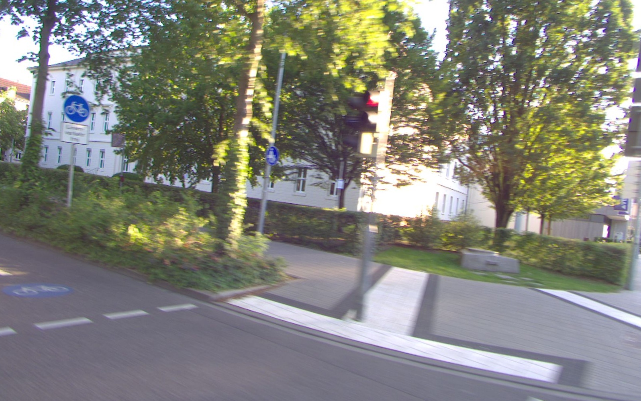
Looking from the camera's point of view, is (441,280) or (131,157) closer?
(441,280)

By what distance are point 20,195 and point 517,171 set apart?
1794 centimetres

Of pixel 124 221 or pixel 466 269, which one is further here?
pixel 466 269

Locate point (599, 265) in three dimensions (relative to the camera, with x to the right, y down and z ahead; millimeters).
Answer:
(9382, 2116, 13442)

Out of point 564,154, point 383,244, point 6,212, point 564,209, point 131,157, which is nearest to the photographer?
point 6,212

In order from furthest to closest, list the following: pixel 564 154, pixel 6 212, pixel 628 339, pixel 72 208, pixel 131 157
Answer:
pixel 131 157 > pixel 564 154 > pixel 6 212 > pixel 72 208 > pixel 628 339

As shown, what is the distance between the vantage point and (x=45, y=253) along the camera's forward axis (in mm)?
7518

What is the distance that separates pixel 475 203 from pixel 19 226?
54.1 meters

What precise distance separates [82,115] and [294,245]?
22.1ft

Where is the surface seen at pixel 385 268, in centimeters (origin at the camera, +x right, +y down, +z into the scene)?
(169, 170, 1031)

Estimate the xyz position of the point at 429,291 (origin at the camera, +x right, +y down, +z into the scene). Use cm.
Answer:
(225, 181, 822)

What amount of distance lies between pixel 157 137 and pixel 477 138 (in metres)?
15.3

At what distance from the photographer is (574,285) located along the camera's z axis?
11.6 m

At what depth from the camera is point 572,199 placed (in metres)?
27.0

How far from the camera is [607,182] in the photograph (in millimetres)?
27931

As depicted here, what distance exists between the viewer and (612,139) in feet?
52.9

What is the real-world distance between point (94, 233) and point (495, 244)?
13868 mm

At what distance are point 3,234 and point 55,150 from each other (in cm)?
4756

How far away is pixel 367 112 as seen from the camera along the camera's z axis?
541 centimetres

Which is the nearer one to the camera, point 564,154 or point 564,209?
point 564,154

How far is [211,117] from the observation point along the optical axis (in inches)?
795

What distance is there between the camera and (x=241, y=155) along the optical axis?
22.4 feet

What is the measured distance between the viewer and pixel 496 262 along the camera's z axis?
12.3 meters
